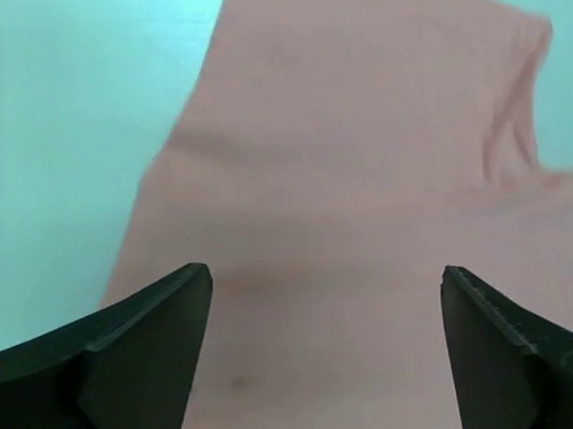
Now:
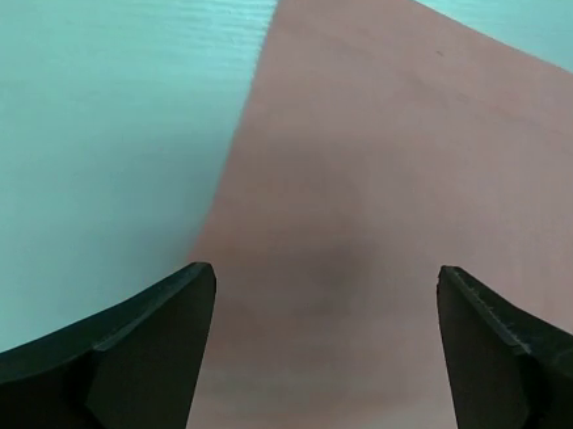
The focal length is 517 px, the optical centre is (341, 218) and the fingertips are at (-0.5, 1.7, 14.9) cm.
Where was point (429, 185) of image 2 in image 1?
[367, 84]
